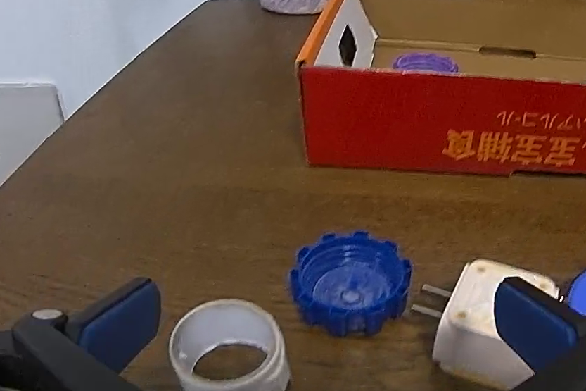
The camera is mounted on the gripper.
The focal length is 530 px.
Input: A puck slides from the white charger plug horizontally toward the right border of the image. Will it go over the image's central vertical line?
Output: No.
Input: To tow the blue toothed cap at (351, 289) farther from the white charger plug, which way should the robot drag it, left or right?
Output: Left.
